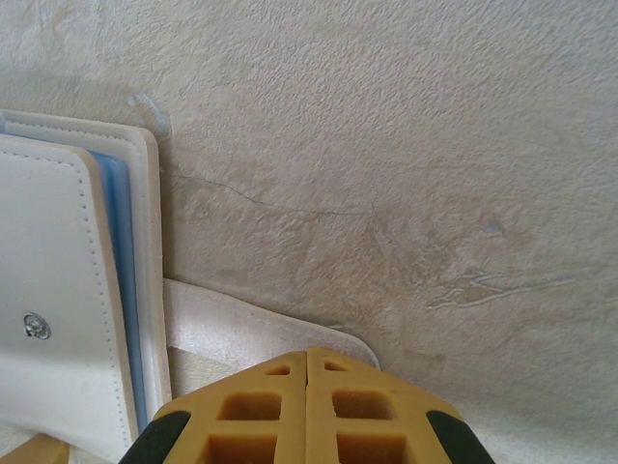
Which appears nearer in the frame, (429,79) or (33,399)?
(429,79)

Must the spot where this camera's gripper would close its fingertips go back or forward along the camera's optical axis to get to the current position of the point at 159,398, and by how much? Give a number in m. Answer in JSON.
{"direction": "forward", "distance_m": 0.022}

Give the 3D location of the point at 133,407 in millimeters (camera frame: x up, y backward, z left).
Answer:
(-53, -114, 52)

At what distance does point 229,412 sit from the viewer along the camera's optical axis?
7.0 centimetres

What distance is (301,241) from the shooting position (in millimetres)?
90

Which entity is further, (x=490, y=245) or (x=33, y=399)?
(x=33, y=399)

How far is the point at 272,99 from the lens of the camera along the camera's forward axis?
8.3cm

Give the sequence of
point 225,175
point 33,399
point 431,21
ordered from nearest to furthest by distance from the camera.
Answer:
1. point 431,21
2. point 225,175
3. point 33,399

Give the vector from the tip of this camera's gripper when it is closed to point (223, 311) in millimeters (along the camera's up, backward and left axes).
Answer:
(12, -9, 23)

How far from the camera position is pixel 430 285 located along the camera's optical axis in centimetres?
8.2

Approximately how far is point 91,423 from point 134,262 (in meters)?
0.061

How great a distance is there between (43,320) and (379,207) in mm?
98

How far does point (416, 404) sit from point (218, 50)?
0.082 metres

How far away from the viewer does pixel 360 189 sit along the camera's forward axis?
3.20 inches

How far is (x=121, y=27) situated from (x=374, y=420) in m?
0.102

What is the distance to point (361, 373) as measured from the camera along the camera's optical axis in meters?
0.078

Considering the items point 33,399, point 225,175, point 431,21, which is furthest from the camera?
point 33,399

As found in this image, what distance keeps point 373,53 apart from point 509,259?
0.048 metres

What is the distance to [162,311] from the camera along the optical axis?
106 millimetres

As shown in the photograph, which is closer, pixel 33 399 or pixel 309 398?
pixel 309 398

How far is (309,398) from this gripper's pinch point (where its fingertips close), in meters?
0.026

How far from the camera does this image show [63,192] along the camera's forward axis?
0.086 metres

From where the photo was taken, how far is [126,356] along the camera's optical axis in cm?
10.6

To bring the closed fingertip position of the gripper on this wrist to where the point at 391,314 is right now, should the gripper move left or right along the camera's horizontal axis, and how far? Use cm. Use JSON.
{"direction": "right", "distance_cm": 1.9}

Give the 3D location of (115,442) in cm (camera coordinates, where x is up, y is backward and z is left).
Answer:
(-6.7, -11.9, 6.0)

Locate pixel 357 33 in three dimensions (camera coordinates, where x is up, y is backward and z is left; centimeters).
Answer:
(3.8, -7.3, -1.0)

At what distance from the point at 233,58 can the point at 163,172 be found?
35 mm
